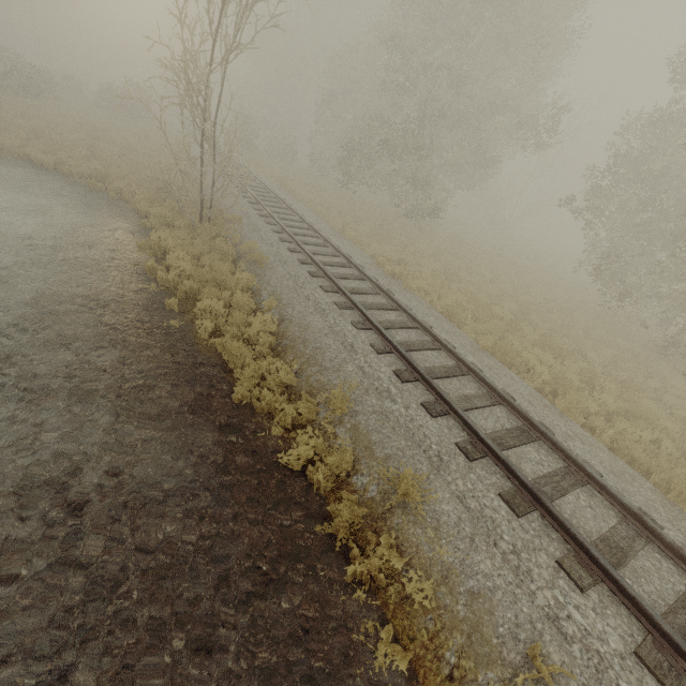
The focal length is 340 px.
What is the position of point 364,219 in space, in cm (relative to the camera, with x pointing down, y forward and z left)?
(-775, 2148, -138)

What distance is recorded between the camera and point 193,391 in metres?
6.28

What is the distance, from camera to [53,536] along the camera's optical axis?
3928mm

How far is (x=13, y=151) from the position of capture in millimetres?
15016

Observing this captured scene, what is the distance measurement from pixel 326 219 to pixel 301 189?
775 cm

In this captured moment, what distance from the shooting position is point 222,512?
462cm

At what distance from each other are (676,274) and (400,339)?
1388 cm

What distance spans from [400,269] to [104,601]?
38.9 ft

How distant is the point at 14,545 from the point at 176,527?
162 centimetres

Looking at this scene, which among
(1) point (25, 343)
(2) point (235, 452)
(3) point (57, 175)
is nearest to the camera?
(2) point (235, 452)

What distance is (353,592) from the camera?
4223 millimetres

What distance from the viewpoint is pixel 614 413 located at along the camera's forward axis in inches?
359

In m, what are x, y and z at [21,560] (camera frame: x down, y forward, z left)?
(2.33, 3.68, 3.45)

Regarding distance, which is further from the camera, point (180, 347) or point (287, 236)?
point (287, 236)

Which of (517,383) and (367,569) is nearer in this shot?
(367,569)

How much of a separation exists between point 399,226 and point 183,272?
15.6 metres

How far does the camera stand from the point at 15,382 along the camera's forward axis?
5.51 meters

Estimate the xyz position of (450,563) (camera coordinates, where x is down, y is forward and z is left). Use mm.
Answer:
(2754, 4289, -1347)

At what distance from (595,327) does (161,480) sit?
17233 mm

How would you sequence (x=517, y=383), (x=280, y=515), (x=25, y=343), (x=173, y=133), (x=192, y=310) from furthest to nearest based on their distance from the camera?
(x=173, y=133) → (x=517, y=383) → (x=192, y=310) → (x=25, y=343) → (x=280, y=515)

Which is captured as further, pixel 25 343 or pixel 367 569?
pixel 25 343
